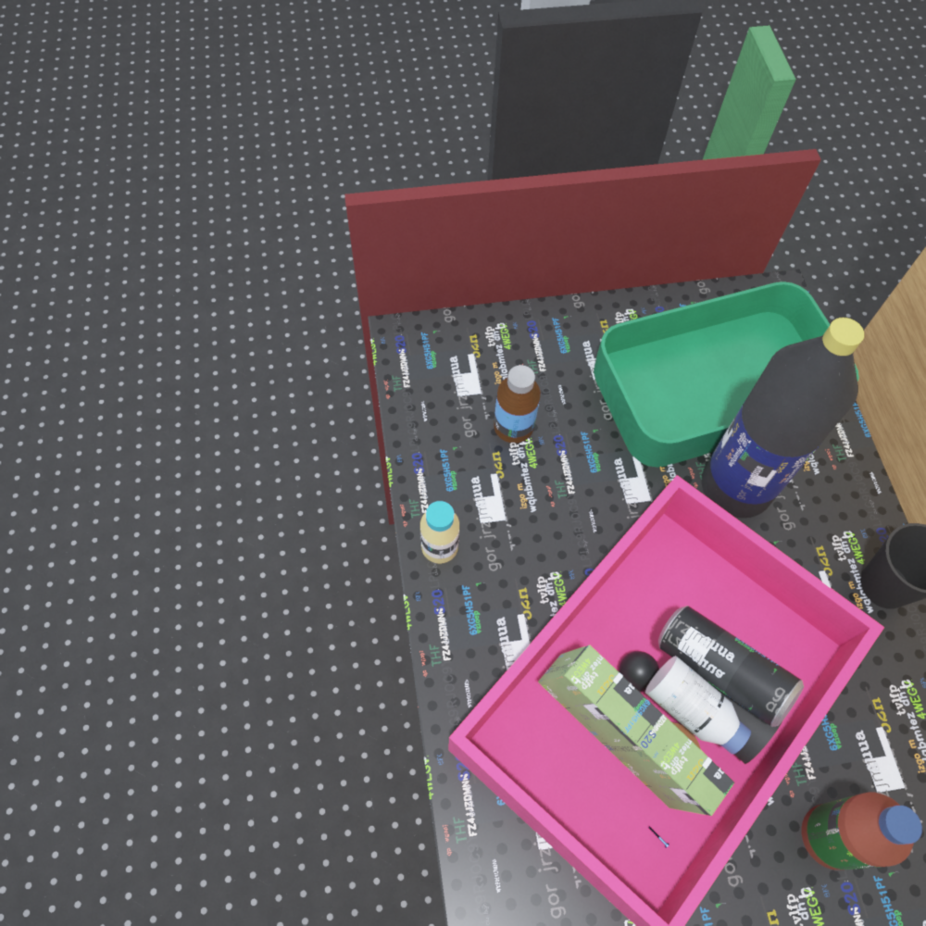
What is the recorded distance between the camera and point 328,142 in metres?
2.519

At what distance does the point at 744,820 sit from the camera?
2.567 ft

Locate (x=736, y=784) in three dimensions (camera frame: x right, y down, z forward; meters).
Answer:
(0.280, 0.329, 0.865)

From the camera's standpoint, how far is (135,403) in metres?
2.089

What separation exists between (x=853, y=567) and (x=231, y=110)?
2298 millimetres

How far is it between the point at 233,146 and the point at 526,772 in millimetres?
2189

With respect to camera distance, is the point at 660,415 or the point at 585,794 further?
the point at 660,415

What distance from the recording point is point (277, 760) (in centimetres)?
171.2

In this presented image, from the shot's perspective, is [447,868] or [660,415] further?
[660,415]

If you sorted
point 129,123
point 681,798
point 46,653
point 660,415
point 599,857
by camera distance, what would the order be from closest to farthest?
point 681,798
point 599,857
point 660,415
point 46,653
point 129,123

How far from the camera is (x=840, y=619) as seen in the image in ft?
2.946

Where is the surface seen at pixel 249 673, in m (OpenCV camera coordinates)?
(-0.452, 0.446, 1.791)

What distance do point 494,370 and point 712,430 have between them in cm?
28.4

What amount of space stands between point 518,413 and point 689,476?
229mm

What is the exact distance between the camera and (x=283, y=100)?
2.597 meters

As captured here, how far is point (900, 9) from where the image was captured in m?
2.873

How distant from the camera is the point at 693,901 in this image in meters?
0.751
